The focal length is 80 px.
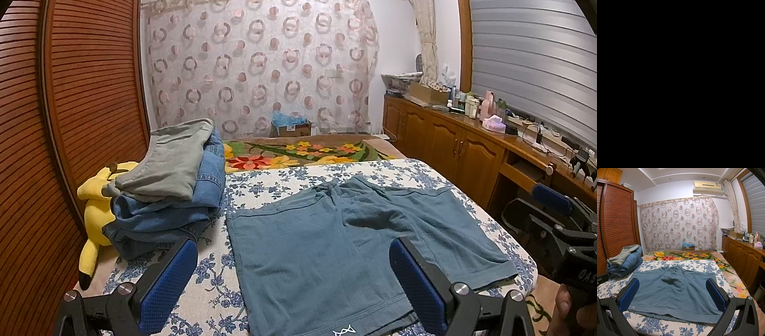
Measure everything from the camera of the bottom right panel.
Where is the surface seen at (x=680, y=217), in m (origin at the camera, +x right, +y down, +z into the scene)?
(-0.009, -0.929, 2.007)

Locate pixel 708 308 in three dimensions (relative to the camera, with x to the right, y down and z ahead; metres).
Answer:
(0.060, 0.114, 0.128)

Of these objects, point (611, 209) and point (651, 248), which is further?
point (651, 248)

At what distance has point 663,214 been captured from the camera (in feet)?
6.615

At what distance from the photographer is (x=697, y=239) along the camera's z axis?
211.4 cm

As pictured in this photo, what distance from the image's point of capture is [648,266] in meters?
0.340

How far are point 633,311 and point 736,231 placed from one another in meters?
2.039

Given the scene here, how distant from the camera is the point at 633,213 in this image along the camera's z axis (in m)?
1.215

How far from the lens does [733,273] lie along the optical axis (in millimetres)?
687

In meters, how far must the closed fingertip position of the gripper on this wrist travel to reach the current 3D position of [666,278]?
0.112

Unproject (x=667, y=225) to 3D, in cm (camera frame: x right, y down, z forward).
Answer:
(-34.6, -73.7, 208.7)

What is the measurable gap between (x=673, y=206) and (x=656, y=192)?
76.3 cm

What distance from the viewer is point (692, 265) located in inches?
13.17

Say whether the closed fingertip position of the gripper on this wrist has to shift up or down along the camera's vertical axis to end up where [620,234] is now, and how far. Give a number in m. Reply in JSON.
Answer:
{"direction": "up", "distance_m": 0.328}

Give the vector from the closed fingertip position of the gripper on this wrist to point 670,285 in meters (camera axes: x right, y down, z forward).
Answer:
(-0.016, 0.049, 0.082)

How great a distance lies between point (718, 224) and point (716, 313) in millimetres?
2247

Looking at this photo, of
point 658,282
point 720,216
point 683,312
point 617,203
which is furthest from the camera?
point 720,216

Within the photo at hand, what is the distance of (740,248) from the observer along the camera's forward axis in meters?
1.257

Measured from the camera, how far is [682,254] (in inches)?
52.35

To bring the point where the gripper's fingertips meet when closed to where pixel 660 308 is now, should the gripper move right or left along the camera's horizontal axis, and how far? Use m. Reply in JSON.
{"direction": "left", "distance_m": 0.027}

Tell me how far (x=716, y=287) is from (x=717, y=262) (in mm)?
1024

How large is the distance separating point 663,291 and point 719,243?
2.221 metres

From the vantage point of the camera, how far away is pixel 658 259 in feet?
3.760

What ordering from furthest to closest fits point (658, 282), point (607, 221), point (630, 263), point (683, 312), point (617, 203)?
point (617, 203) > point (607, 221) > point (630, 263) > point (658, 282) > point (683, 312)

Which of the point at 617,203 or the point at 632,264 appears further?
the point at 617,203

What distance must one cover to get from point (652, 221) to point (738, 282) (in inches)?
91.69

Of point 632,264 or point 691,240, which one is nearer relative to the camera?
point 632,264
